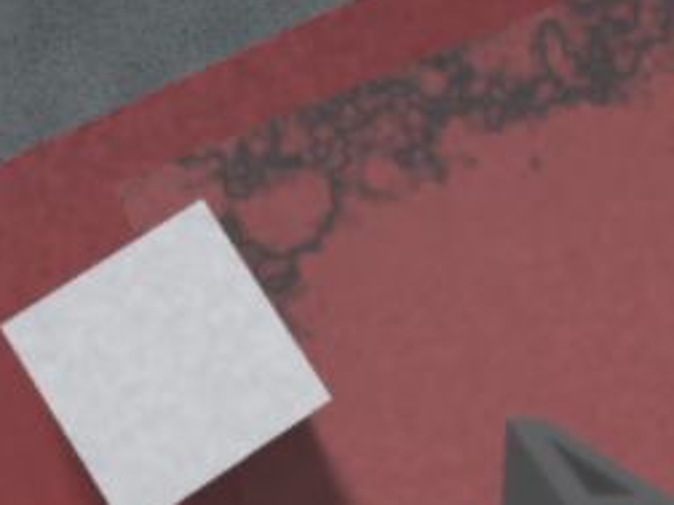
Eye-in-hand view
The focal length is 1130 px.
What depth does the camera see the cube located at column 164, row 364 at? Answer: approximately 8.8 inches
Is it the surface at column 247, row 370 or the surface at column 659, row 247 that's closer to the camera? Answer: the surface at column 247, row 370
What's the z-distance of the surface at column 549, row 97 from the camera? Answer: approximately 11.6 inches
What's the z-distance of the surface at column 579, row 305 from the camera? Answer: approximately 11.5 inches
